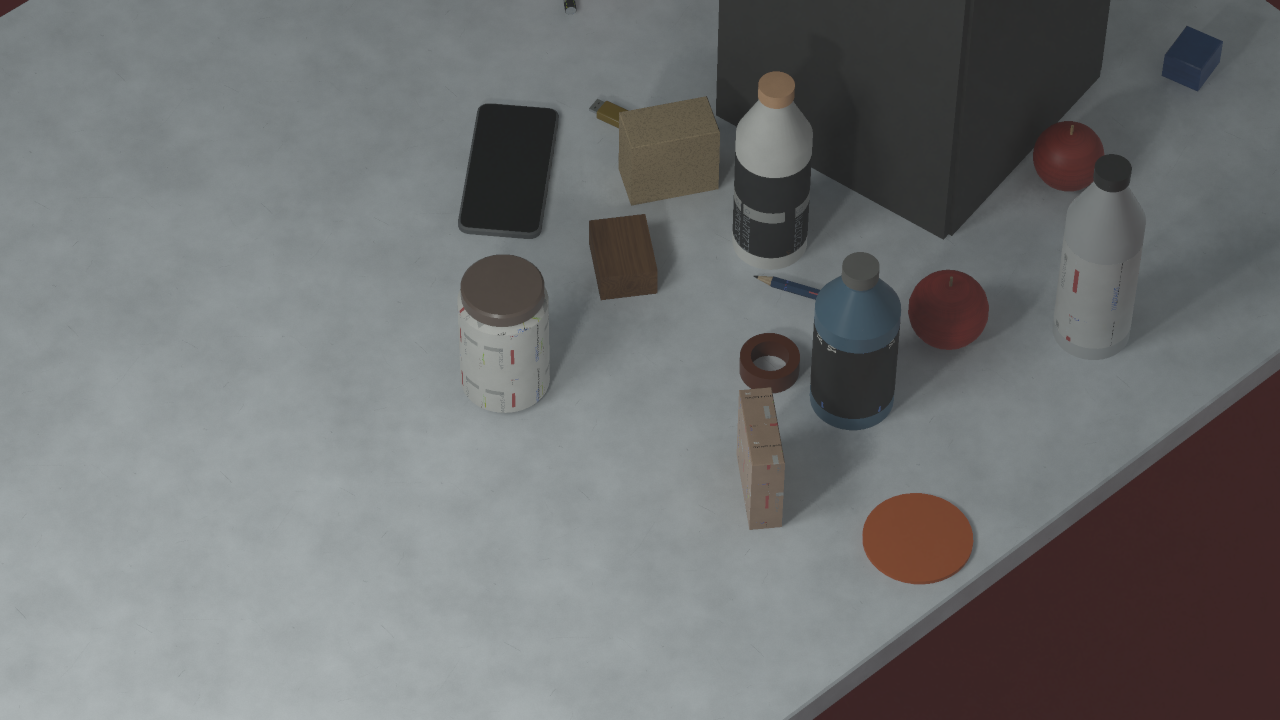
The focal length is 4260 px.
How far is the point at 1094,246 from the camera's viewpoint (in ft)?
11.34

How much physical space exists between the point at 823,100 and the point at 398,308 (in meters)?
0.40

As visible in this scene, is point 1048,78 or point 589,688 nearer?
point 589,688

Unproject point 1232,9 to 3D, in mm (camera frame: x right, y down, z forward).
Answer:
(532, -315, 3825)

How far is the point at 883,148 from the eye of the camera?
11.871 ft

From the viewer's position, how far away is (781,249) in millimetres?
3608

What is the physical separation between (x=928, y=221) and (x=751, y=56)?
20.7 centimetres

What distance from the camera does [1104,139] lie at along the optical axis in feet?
12.22

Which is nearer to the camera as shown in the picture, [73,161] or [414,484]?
[414,484]

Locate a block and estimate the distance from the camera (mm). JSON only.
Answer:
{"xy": [1192, 58], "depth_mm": 3746}

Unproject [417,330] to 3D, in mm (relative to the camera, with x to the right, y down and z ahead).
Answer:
(-187, -25, 3581)

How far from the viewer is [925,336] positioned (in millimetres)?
3544

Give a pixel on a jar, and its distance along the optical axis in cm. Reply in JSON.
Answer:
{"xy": [503, 333], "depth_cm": 344.0}

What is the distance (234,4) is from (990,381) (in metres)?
0.79

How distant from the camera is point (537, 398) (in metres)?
3.52

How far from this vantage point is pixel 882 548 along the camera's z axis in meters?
3.43

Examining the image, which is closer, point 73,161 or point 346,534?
point 346,534

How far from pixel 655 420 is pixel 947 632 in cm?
98.6

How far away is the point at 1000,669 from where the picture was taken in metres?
4.40
